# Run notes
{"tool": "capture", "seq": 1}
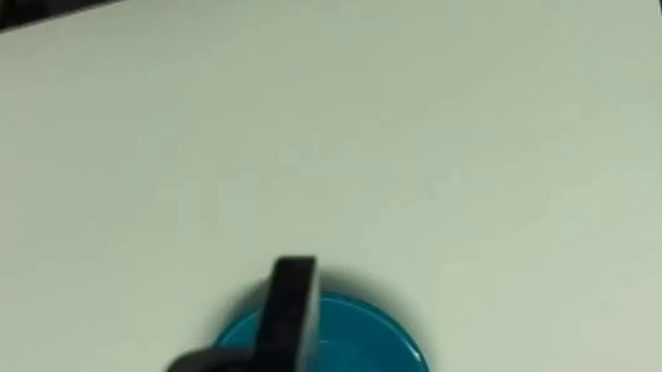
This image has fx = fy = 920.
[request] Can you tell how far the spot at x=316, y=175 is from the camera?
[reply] roughly 0.392 m
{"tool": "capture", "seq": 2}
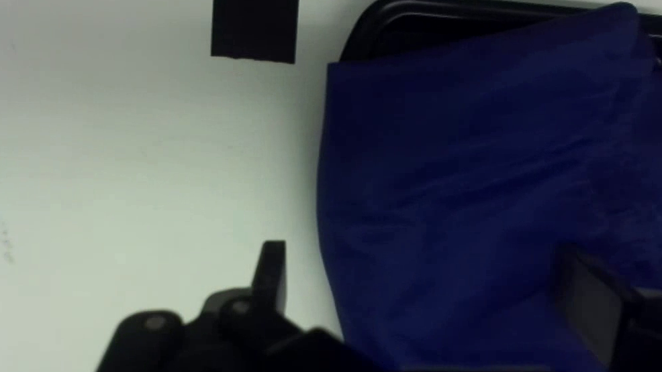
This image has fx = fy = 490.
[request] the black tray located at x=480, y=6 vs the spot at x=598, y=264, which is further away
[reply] the black tray located at x=480, y=6
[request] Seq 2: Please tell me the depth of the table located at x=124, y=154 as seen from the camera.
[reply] roughly 0.292 m
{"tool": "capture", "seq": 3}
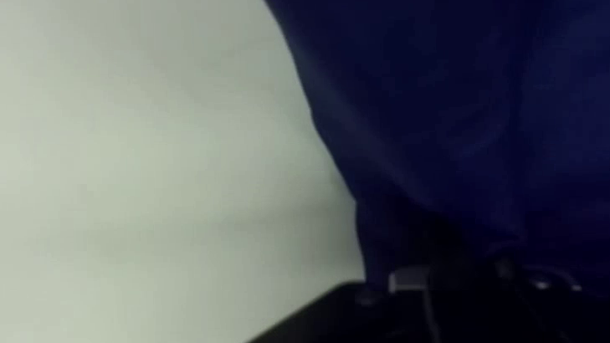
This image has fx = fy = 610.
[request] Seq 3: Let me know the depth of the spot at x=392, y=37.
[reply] roughly 0.173 m
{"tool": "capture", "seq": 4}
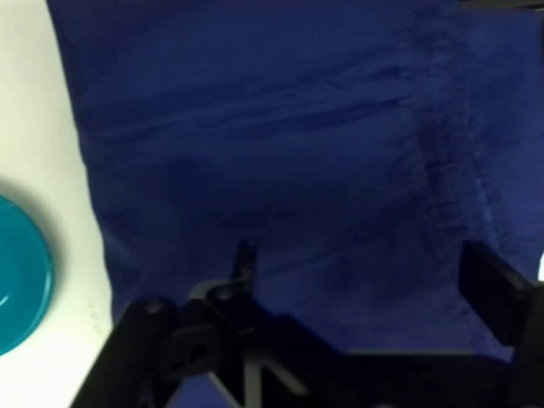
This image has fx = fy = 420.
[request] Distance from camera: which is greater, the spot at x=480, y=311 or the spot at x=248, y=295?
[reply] the spot at x=480, y=311
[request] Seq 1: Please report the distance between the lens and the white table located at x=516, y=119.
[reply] roughly 0.380 m
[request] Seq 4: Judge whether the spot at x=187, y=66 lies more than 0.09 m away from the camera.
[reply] yes
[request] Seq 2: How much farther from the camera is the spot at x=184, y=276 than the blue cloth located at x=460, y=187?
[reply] roughly 0.047 m
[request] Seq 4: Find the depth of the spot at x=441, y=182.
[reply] roughly 0.192 m
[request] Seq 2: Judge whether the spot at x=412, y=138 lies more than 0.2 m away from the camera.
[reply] yes
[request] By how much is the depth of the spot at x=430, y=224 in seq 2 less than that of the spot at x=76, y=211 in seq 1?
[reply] 0.145 m
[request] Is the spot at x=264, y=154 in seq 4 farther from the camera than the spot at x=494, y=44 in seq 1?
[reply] no
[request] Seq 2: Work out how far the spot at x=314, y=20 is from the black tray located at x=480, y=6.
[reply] roughly 0.097 m
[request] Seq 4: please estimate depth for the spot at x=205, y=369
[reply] roughly 0.118 m
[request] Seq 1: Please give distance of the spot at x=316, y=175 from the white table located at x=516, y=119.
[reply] roughly 0.087 m
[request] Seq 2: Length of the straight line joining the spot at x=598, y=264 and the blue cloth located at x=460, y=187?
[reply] roughly 0.125 m
